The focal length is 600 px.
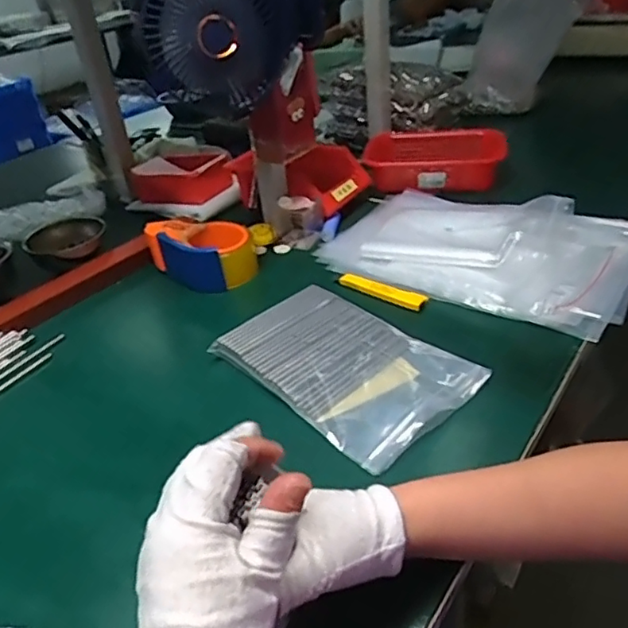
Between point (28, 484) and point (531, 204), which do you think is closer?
point (28, 484)

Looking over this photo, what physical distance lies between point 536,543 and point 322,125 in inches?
35.58

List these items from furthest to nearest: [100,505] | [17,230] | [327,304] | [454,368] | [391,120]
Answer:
[391,120] → [17,230] → [327,304] → [454,368] → [100,505]

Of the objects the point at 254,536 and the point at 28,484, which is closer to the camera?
the point at 254,536

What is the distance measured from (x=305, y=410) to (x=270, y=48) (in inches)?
16.13

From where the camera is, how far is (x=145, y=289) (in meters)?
0.782

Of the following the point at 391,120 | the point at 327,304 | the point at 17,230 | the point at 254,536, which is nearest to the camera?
the point at 254,536

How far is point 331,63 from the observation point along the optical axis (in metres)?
1.460

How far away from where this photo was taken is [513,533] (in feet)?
1.230

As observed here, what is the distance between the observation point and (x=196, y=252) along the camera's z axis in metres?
0.726

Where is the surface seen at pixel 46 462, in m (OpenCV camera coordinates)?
(-0.236, 0.131, 0.526)

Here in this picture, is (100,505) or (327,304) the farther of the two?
(327,304)

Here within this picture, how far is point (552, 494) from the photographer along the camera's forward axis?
1.225 feet

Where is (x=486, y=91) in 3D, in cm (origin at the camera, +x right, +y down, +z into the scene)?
(34.8, -44.9, 120.4)

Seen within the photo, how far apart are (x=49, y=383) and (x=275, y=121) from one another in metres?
0.395

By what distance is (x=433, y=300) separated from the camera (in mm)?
660

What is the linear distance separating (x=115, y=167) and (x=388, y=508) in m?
0.820

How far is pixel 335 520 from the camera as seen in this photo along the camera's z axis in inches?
13.86

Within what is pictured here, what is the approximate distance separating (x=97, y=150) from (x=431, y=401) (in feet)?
2.448

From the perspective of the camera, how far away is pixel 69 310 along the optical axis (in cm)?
74.5

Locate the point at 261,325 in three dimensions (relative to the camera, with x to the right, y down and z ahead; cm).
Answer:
(-5.6, 1.2, 63.6)

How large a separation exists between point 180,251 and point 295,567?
49.3 centimetres

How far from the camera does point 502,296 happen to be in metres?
0.631
